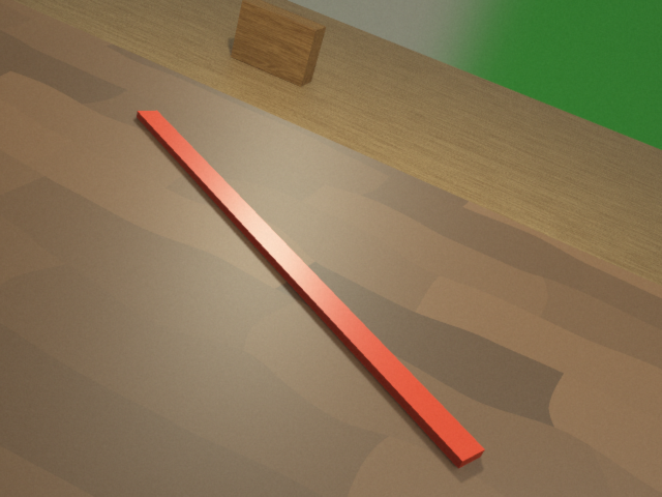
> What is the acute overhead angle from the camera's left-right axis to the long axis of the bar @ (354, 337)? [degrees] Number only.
53
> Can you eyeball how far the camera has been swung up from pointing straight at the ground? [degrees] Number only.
59
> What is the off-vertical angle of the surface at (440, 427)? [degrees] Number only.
89
